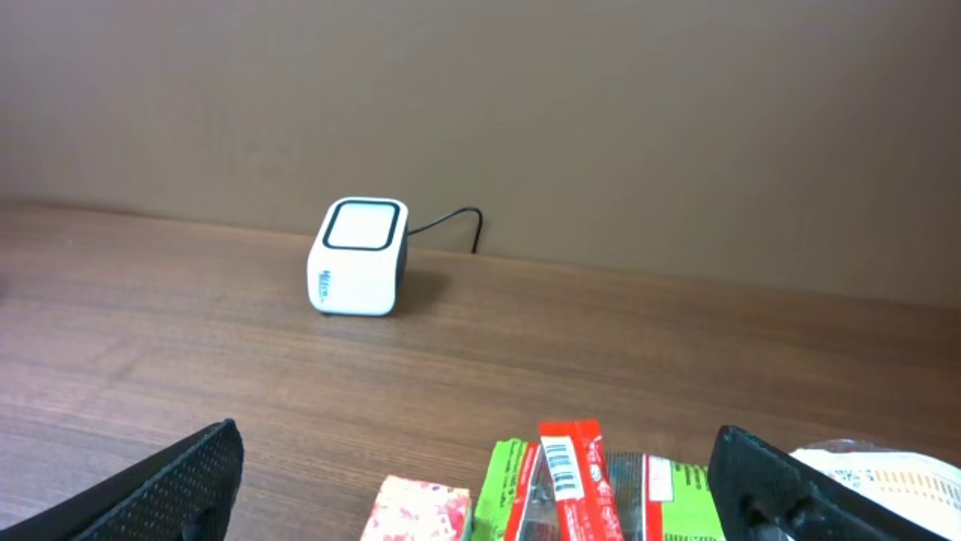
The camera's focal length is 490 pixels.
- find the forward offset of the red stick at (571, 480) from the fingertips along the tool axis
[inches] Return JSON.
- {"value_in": 4.2}
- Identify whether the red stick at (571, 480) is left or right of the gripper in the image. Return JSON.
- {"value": "right"}
